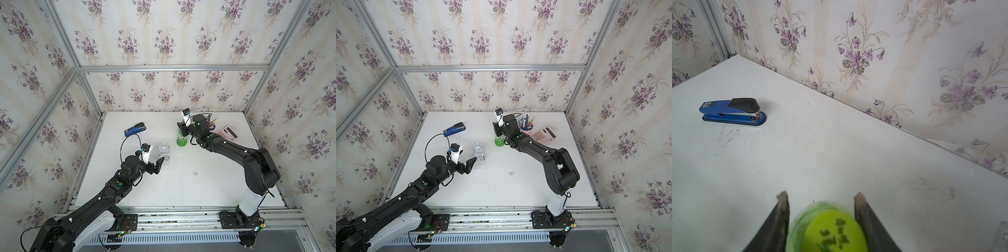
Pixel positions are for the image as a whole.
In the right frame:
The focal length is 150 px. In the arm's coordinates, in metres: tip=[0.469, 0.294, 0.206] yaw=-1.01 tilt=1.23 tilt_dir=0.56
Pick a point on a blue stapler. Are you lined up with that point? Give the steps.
Blue stapler: pixel (732, 111)
Spot straight below the gripper: (816, 244)
Error right in the image ≈ -0.206 m
Error up in the image ≈ 0.224 m
Image right, in the arm's axes = (cos(yaw), sin(yaw)) = (cos(-1.01), sin(-1.01)) = (0.532, -0.847)
Image up, in the arm's axes = (-sin(yaw), cos(yaw)) = (0.847, 0.532)
Move = error right × image right + error up × image up = -0.206 × (0.532, -0.847) + 0.224 × (0.847, 0.532) = (0.080, 0.294) m
Goal = tip + move = (0.469, 0.294) + (0.080, 0.294) = (0.549, 0.588) m
Distance to move = √(0.080² + 0.294²) = 0.305 m
Lined up (within 0.02 m)? 0.305 ≥ 0.02, so no
